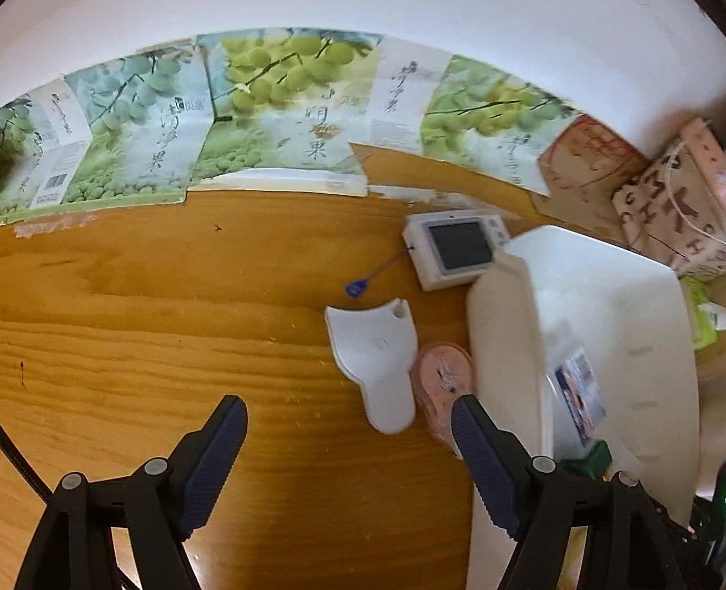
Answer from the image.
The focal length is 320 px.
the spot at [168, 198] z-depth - 23.1 centimeters
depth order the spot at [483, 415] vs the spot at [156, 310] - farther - the spot at [156, 310]
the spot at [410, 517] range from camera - 18.3 centimeters
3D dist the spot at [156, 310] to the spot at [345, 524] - 20.0 centimeters
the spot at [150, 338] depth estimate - 19.1 centimeters
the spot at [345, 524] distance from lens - 17.4 centimeters
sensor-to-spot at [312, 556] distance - 16.1 centimeters
